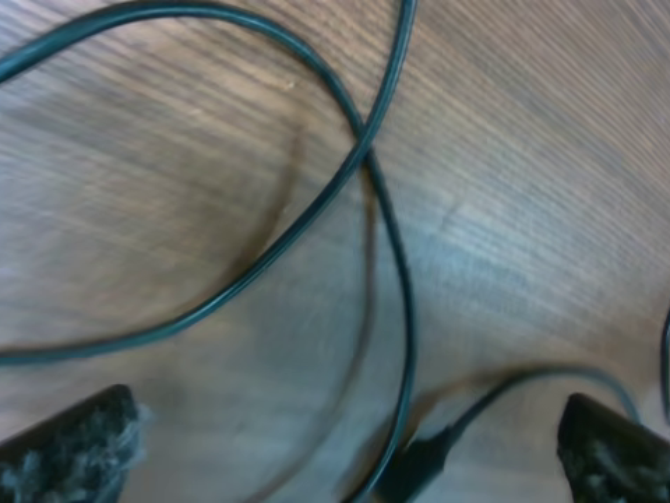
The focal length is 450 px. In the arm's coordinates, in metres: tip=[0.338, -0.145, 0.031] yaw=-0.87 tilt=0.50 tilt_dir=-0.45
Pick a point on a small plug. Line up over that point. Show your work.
Small plug: at (416, 463)
Where the gripper would land: (282, 332)
Error right in the picture: about 0.050 m
Error up in the picture: about -0.063 m
Picture right, in the arm's axes = (cos(yaw), sin(yaw)) = (cos(-0.87), sin(-0.87)) = (0.645, -0.764)
Picture up, in the arm's axes = (-sin(yaw), cos(yaw)) = (0.764, 0.645)
Move = error right * picture right + error up * picture up = 0.050 * (0.645, -0.764) + (-0.063) * (0.764, 0.645) = (-0.016, -0.079) m
Target = tip + move = (0.338, -0.145) + (-0.016, -0.079) = (0.322, -0.224) m
Length of the move = sqrt((-0.016)^2 + (-0.079)^2) = 0.081 m
Already lined up (within 0.02 m)? 0.081 >= 0.02, so no
